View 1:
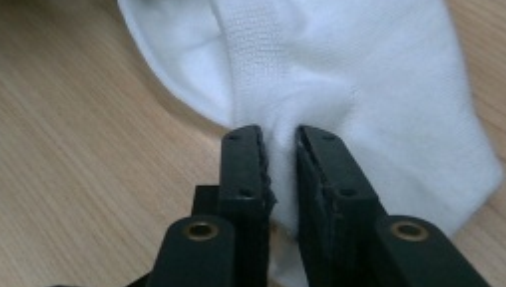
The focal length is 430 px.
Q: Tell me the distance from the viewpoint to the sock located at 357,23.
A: 10.4 cm
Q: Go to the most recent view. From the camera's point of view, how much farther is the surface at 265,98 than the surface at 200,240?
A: 3.7 cm
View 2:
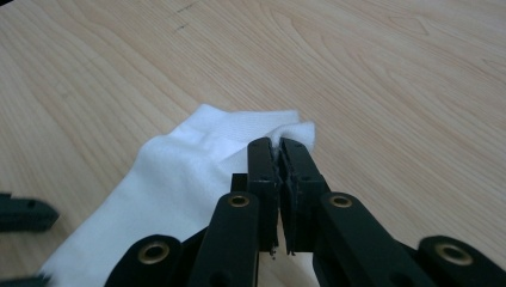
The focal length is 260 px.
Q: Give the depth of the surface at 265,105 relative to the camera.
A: 16.2 cm
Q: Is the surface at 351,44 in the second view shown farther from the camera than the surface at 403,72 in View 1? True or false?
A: True
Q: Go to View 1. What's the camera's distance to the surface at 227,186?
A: 7.5 cm
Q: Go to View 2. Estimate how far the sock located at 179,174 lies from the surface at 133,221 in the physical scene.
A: 2.8 cm
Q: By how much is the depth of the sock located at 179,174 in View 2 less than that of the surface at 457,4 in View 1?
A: 2.1 cm
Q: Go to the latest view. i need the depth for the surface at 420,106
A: 15.3 cm
